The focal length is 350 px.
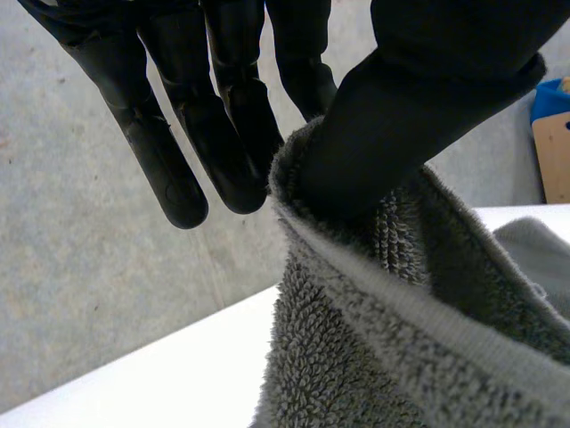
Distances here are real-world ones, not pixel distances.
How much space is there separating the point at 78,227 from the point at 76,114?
0.195 metres

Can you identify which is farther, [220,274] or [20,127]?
[220,274]

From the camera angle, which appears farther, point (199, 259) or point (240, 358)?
point (199, 259)

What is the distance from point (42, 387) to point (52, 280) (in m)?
0.174

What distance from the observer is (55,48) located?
1.917 ft

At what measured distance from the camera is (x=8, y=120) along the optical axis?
1.813 ft

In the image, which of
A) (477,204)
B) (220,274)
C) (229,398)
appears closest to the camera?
(229,398)

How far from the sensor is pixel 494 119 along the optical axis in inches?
44.57

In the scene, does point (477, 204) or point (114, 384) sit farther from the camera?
point (477, 204)

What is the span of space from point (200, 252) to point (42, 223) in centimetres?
27.0

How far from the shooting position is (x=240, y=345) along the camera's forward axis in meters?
0.541

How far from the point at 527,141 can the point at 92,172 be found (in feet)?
4.455

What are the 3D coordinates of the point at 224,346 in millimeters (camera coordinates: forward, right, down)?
(551, -96, 204)

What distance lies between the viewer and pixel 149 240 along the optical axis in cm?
64.7

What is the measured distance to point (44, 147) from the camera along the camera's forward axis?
1.883ft

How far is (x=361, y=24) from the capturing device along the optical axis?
88.9 centimetres

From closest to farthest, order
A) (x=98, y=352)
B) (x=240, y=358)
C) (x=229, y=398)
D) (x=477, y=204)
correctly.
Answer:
(x=229, y=398) → (x=240, y=358) → (x=98, y=352) → (x=477, y=204)

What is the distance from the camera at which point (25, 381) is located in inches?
21.96

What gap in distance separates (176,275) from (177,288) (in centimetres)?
2.4

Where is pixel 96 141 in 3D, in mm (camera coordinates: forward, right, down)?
(610, -332, -133)

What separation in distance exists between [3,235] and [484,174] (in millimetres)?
1229

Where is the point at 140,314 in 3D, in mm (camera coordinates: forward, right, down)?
(638, -267, 178)

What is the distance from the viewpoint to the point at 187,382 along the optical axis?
482mm
